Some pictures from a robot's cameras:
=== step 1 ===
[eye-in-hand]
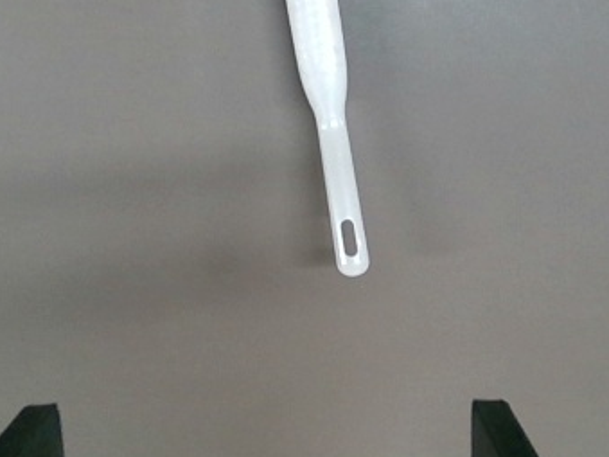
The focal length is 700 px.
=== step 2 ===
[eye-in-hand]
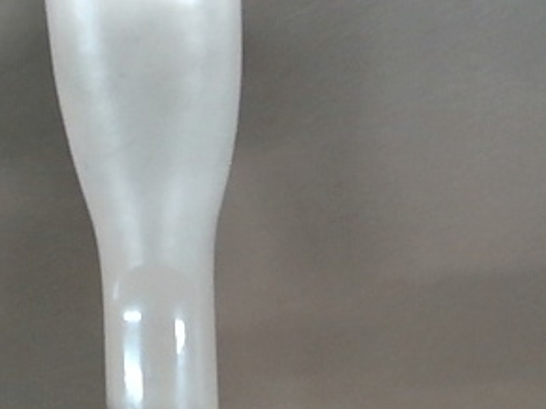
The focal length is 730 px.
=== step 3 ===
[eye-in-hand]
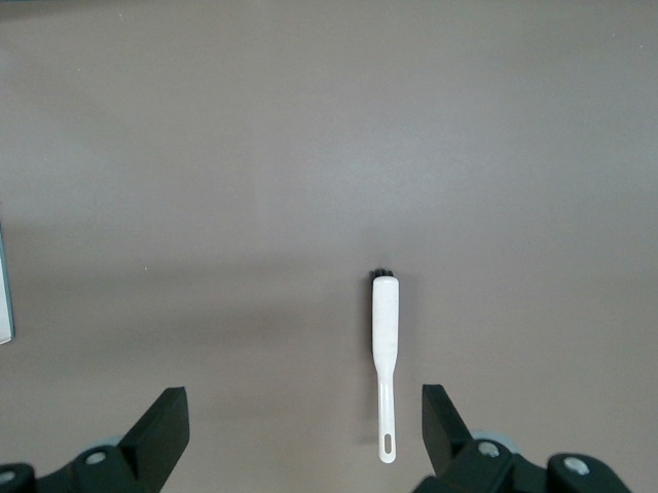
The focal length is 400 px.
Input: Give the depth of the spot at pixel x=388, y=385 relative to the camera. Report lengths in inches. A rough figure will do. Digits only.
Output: 24
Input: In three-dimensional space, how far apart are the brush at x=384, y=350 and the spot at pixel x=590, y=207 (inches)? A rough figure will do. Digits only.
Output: 16
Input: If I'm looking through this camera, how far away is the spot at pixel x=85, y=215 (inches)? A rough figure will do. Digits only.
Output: 25
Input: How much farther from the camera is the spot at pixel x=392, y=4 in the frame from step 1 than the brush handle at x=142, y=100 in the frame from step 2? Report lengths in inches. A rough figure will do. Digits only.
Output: 17
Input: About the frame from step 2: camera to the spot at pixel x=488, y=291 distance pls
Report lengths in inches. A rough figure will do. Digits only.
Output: 8
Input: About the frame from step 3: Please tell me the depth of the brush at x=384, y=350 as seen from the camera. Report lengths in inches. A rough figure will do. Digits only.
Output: 24
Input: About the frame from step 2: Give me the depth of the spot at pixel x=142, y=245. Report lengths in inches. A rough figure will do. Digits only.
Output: 6
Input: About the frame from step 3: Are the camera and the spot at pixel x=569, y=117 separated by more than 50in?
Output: No
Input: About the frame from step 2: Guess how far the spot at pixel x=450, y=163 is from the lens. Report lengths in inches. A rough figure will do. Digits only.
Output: 8
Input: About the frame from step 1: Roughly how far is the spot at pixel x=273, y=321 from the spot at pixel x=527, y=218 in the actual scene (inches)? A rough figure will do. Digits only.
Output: 9
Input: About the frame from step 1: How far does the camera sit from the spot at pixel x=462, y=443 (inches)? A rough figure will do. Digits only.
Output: 26
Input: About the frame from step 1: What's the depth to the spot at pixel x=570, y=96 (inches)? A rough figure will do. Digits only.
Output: 22
